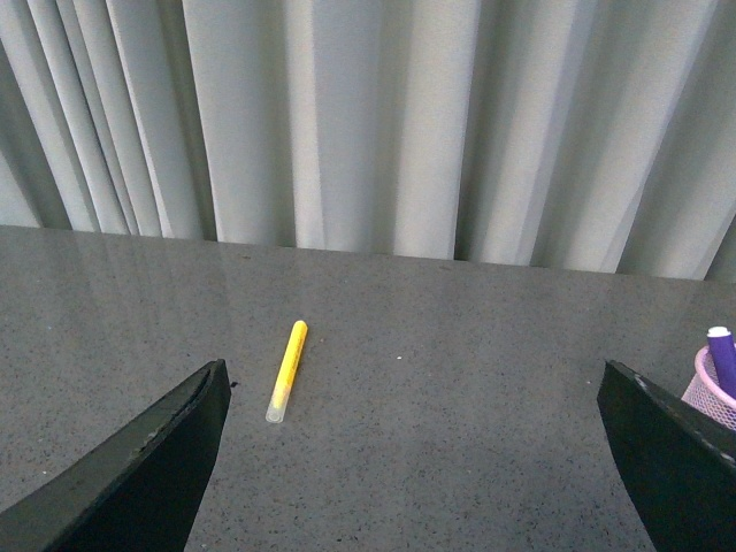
Which sits closer to the camera, the point at column 100, row 429 or the point at column 464, row 79, in this frame?

The point at column 100, row 429

Camera-wise, the point at column 419, row 362 or the point at column 102, row 119, which is closer?

The point at column 419, row 362

Say how far the point at column 390, row 365 is from the point at column 100, row 429.

26.7 cm

Taking 30 cm as the threshold, is the point at column 293, row 384 beyond it from the camera?

Yes

Straight-line distance, the point at column 102, row 119 to the point at column 464, row 79?

46.7 cm

What's the distance from my viewpoint to the point at column 61, row 336?

49.1 cm

Estimate the camera's range to the point at column 390, row 365.

47.1 cm

